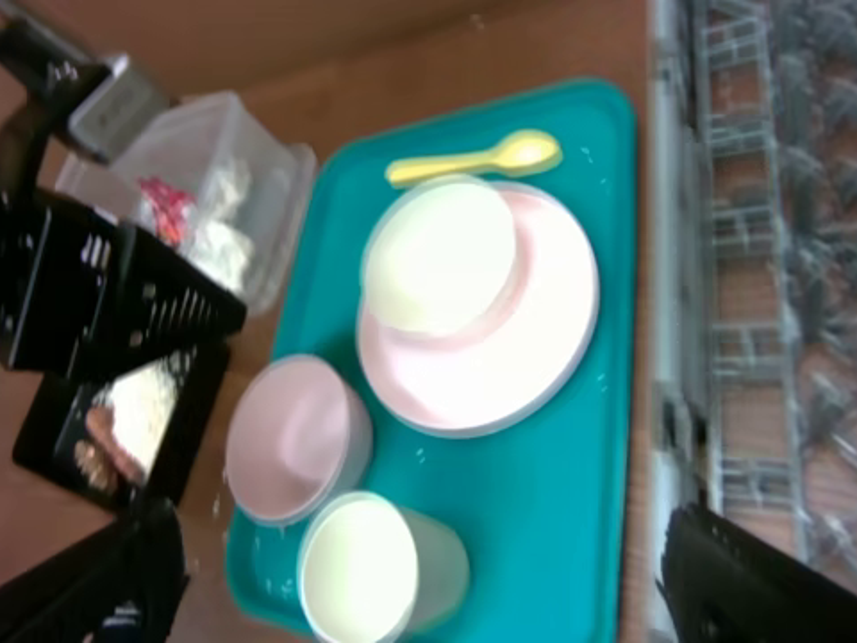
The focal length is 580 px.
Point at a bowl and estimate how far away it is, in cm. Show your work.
Position in the image: (297, 452)
Edges: (227, 478), (357, 397)
Size in the image = sqrt((357 - 227)^2 + (478 - 397)^2) = 153 px
True size: about 12.0 cm
Depth = focal length * true size / size in the image = 580 * 12.0 / 153 = 45.5 cm
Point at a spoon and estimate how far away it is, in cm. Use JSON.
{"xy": [524, 154], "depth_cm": 45.1}
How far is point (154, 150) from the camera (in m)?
0.653
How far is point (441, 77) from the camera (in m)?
0.555
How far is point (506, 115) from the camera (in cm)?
47.8
